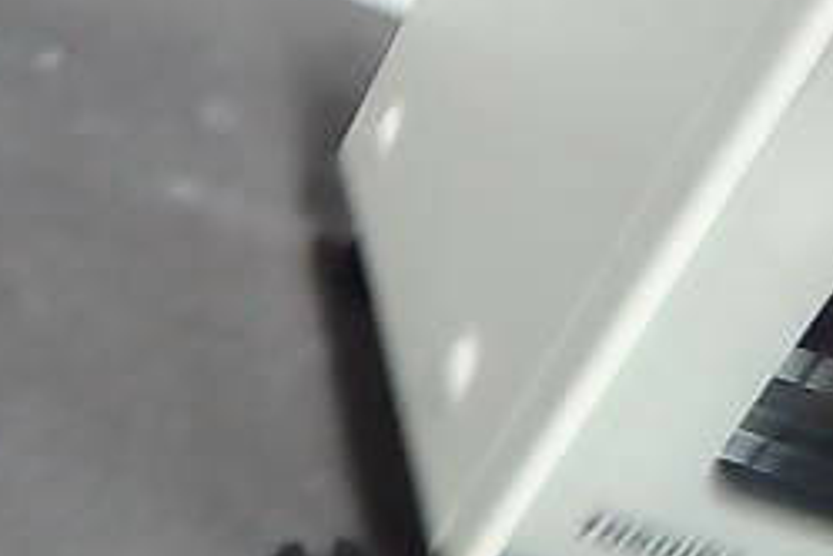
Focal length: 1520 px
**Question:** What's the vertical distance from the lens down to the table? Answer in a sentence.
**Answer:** The camera is at 22.4cm.

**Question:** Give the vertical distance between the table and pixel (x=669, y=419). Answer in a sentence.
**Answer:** Its height is 8.4cm.

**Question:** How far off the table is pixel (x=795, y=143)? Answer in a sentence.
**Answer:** Its height is 15.1cm.

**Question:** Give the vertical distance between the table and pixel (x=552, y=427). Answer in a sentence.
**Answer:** Its height is 7.3cm.

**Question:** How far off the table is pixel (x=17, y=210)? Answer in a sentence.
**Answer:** It's 0.0cm up.

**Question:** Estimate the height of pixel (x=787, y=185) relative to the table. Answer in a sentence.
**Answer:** It's 14.2cm up.

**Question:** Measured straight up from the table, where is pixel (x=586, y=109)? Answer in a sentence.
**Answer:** Its height is 12.3cm.

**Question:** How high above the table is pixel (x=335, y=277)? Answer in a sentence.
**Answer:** It's 0.0cm up.

